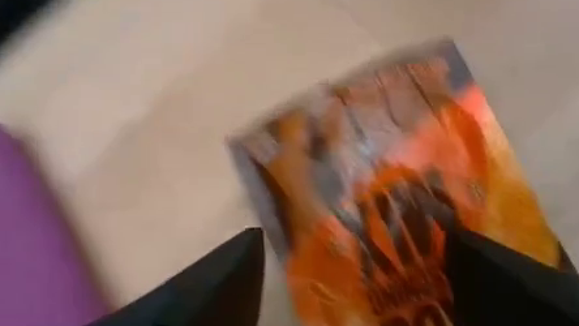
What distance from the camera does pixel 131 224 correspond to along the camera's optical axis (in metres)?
0.147

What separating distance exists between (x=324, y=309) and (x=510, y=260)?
44mm

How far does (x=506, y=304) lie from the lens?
74mm

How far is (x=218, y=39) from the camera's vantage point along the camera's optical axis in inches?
6.13

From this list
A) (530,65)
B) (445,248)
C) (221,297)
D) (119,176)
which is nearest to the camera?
(221,297)

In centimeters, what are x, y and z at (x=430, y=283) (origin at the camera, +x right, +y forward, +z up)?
(3.3, 9.7, -2.8)

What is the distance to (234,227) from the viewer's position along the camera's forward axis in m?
0.139

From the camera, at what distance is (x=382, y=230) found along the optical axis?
0.102 m

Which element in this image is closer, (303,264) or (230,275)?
(230,275)

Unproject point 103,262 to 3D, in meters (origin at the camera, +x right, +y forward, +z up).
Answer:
(-0.063, 0.146, -0.034)

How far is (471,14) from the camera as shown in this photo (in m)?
0.137

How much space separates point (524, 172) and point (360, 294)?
0.212ft

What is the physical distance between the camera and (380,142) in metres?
0.106

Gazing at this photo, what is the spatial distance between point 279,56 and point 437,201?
0.078 m

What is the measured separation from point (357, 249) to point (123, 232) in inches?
3.42

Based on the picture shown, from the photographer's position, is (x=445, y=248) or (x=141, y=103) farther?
(x=141, y=103)

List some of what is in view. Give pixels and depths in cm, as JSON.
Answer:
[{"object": "shiny orange packet", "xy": [399, 161], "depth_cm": 10.4}]

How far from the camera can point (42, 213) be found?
0.476 ft
